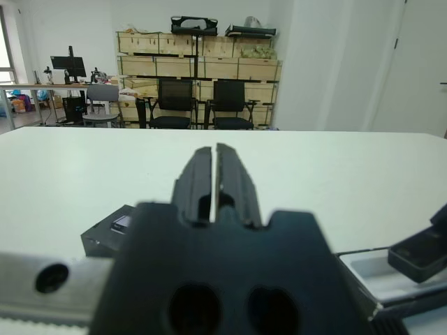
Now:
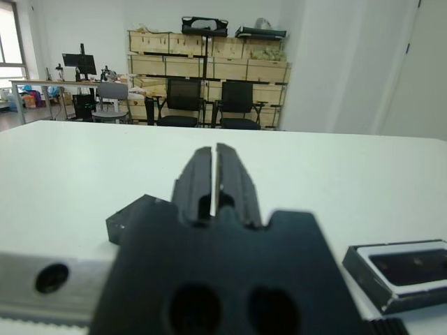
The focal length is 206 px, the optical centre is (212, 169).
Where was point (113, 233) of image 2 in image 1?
[89, 248]
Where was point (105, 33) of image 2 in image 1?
[93, 34]
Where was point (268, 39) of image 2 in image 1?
[258, 37]
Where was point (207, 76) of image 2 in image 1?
[199, 76]
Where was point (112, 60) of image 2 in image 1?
[101, 62]
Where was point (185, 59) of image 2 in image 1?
[176, 59]
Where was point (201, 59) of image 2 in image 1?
[192, 59]
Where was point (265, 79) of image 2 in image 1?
[257, 77]
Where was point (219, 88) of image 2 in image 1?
[211, 88]
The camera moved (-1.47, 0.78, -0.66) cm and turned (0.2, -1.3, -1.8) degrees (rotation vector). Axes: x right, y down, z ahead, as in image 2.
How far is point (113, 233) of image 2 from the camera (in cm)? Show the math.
In image 1: (89, 248)
Lens distortion: small
Corrected for the turn = (89, 248) rotated by (-0.2, 1.3, 1.8) degrees = (93, 244)
Disparity in x = 93 − 113 = -20 px
Pixels from centre = 93 − 212 = -119 px
Depth = (focal length × move right − pixels from centre × move ahead) / disparity = (206 × (-1.47) − (-119) × (-0.66)) / (-20) = (-302.82 − 78.54) / (-20) = -381.36 / (-20) = 19.1 cm
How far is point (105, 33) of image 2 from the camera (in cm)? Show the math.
In image 1: (93, 34)
Lens distortion: small
Corrected for the turn = (93, 34) rotated by (-0.2, 1.3, 1.8) degrees = (104, 33)
Disparity in x = 104 − 105 = -1 px, too small to triangulate
Depth ≈ 322.3 cm
